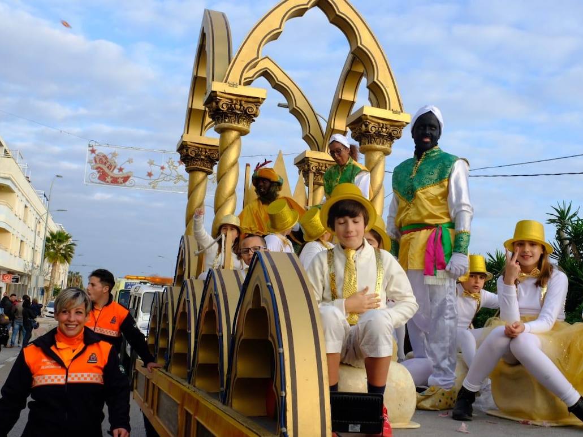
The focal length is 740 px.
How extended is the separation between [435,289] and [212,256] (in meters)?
2.25

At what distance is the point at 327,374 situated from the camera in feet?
8.13

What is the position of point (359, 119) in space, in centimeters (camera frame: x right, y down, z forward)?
(67, -97, 725)

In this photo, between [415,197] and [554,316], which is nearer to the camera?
[554,316]

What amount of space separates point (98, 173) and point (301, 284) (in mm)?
22942

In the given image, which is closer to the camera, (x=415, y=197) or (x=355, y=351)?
(x=355, y=351)

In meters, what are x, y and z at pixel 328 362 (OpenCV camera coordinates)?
(0.16, 0.62, 3.19)

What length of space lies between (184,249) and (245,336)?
11.5ft

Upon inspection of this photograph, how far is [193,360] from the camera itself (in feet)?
13.3

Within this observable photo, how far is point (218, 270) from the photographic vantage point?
4.00m

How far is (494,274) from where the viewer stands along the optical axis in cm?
1268

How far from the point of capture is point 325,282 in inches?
148

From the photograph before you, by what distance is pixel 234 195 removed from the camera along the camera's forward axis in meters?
7.06

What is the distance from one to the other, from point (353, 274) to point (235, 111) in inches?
136

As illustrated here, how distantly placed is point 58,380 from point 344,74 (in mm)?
6501

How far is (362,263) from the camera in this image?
3716 mm

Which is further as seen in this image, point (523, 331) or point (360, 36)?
point (360, 36)

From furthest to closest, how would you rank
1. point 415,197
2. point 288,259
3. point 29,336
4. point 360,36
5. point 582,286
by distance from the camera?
point 29,336 > point 582,286 > point 360,36 > point 415,197 > point 288,259

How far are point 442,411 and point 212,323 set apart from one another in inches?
65.2

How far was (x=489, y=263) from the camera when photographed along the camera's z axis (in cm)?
1268

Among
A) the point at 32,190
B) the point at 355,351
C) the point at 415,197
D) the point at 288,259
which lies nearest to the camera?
the point at 288,259

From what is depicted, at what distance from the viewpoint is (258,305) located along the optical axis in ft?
9.61

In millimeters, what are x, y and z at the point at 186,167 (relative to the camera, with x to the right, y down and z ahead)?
(-1227, -598, 8752)
